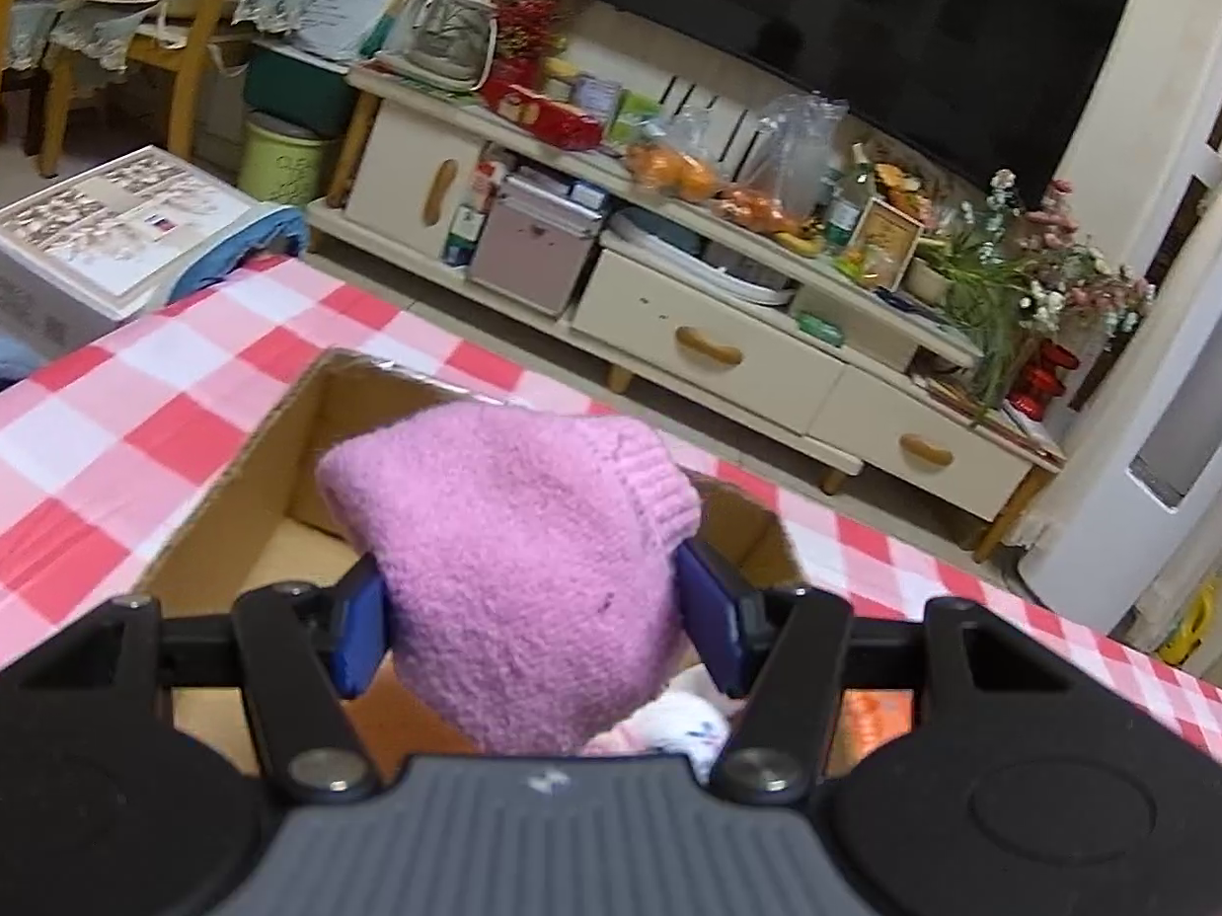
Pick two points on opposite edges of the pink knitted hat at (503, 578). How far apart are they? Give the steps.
Real span ≈ 6.0 cm
Edges: (396, 622), (698, 499)
Span in the image = √((698 - 396)² + (622 - 499)²) = 326 px
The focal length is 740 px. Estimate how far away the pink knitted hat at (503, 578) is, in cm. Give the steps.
Distance = focal length · real span / span in the image = 740 · 6.0 / 326 = 13.6 cm
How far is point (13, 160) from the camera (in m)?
1.382
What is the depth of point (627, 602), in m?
0.125
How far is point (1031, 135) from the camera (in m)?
1.296
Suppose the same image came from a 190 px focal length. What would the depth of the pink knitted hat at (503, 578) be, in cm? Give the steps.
Distance = focal length · real span / span in the image = 190 · 6.0 / 326 = 3.5 cm
